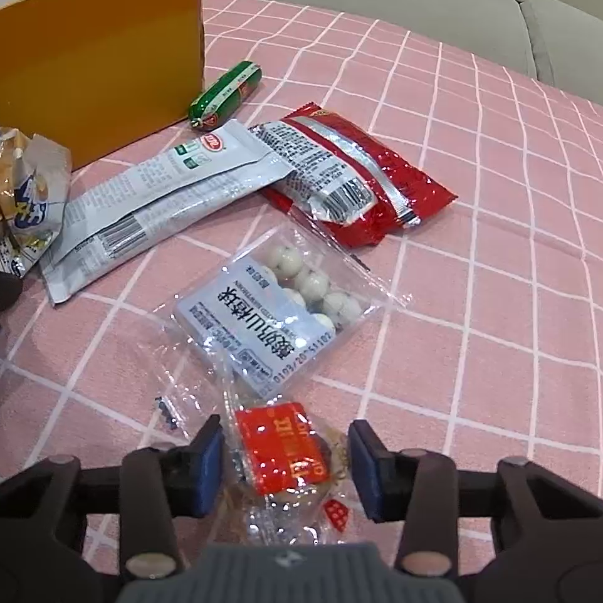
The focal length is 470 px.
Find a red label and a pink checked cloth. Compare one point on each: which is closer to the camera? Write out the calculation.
Red label: pixel (277, 438), depth ≈ 12.0 cm
Pink checked cloth: pixel (598, 319), depth ≈ 22.2 cm
Compare the depths: 12.0 < 22.2
Closer: red label
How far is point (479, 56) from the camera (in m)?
0.44
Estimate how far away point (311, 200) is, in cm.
22.9
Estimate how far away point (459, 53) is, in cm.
42.1
